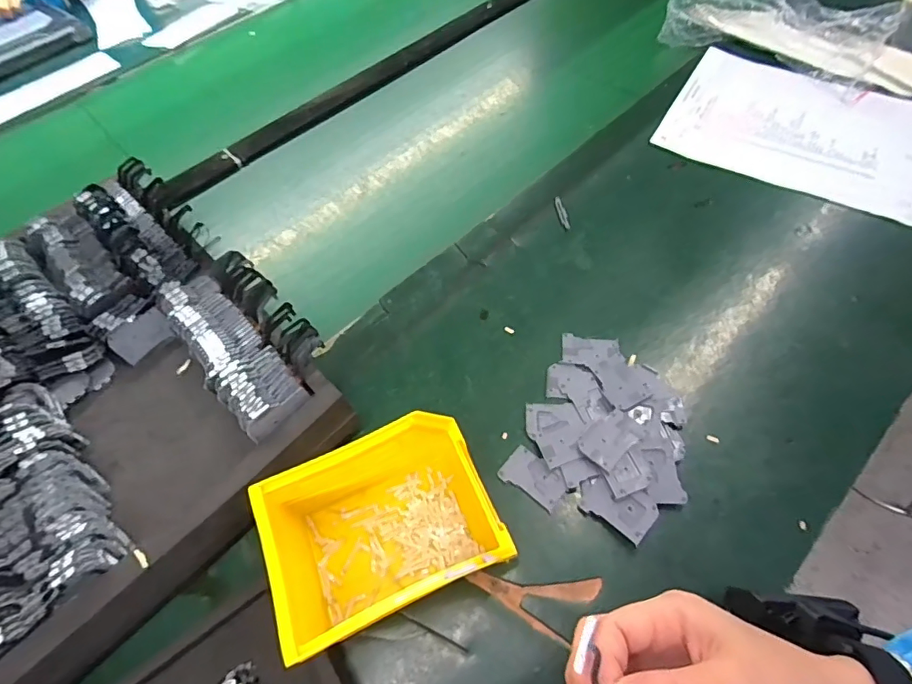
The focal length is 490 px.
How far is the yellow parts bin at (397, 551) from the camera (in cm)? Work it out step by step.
Opposite edges: (267, 581), (479, 478)
Actual span ≈ 15.5 cm
Span in pixels = √((479 − 267)² + (581 − 478)²) = 236 px
Distance = focal length × actual span ÷ span in pixels = 490 × 15.5 ÷ 236 = 32.2 cm
